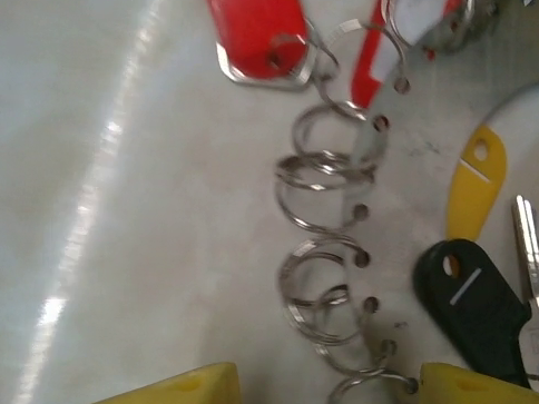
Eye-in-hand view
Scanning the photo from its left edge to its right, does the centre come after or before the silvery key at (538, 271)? Before
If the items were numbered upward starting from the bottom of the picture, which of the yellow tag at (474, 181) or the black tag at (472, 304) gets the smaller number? The black tag
